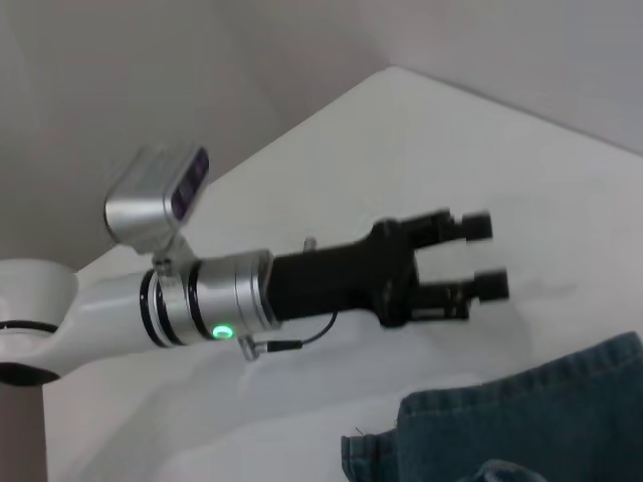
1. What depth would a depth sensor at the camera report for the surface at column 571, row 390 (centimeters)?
39.5
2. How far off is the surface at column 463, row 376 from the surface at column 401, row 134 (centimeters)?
35.2
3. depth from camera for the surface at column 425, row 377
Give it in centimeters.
45.5
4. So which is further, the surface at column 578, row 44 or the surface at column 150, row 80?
surface at column 150, row 80
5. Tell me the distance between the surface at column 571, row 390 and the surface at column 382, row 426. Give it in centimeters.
13.0
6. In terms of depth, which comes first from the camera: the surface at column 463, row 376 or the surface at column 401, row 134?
surface at column 463, row 376
